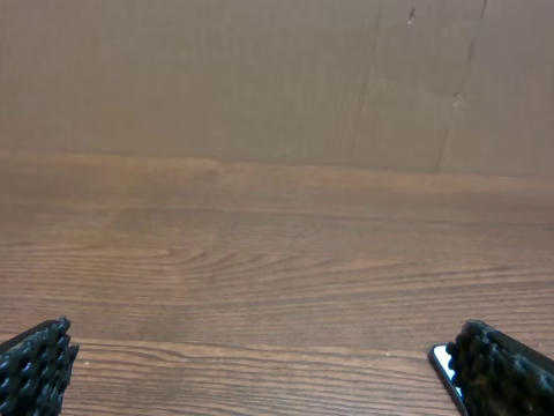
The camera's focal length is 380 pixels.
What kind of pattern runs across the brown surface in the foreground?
Wood grain lines

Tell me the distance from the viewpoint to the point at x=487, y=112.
~0.615 meters.

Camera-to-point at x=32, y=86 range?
~0.549 meters.

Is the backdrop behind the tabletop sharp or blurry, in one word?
Blurry

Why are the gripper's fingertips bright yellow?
The gripper's fingertips are actually black, not yellow.

